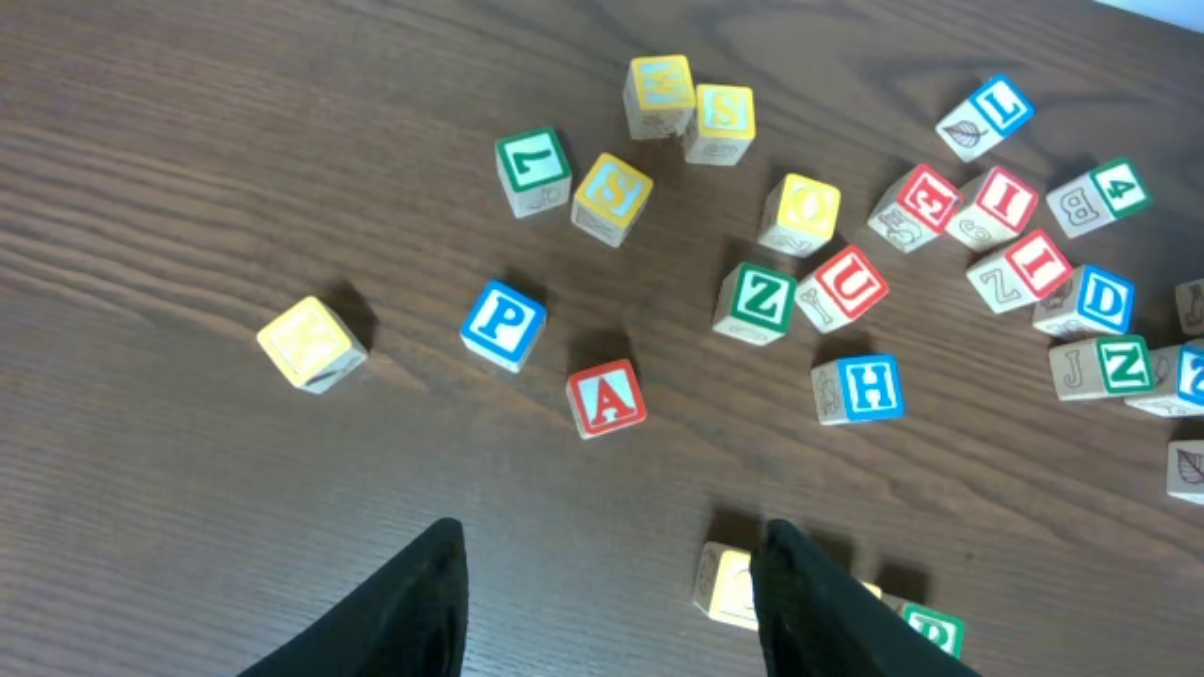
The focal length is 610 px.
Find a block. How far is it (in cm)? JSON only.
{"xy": [606, 399], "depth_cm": 27.7}
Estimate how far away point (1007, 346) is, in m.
0.34
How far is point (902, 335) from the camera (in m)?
0.33
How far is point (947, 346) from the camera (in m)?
0.34
